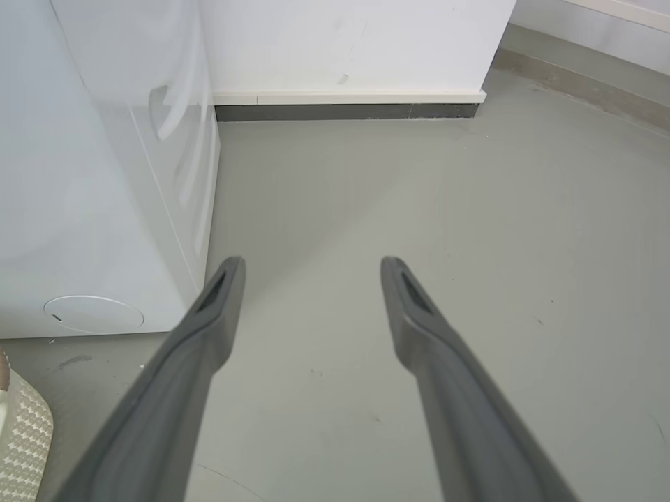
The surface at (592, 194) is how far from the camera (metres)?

0.796 metres.

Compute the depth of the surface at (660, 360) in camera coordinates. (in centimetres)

55.0 centimetres.

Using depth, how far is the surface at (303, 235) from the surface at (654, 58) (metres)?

1.370 metres.

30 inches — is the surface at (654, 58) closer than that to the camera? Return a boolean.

False

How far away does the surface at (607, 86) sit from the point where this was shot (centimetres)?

103.5 centimetres.

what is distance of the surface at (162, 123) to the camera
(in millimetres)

359 millimetres.

